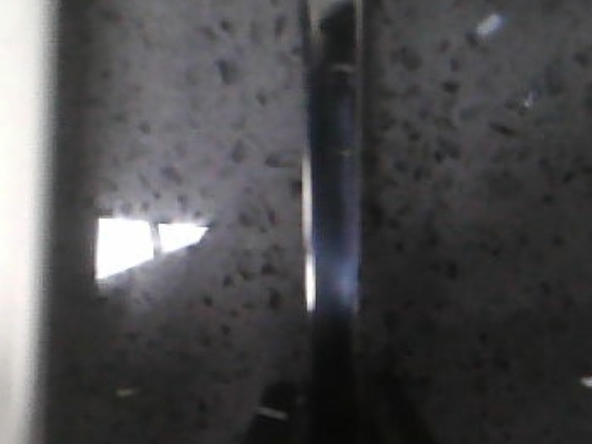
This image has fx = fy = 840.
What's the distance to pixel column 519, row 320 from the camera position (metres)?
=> About 0.123 metres
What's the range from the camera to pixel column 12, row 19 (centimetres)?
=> About 11.3 centimetres
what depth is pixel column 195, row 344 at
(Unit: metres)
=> About 0.124 metres
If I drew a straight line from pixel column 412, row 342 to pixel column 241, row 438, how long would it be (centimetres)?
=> About 2.9 centimetres
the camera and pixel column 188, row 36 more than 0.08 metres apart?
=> Yep
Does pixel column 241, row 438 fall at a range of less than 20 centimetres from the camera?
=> Yep
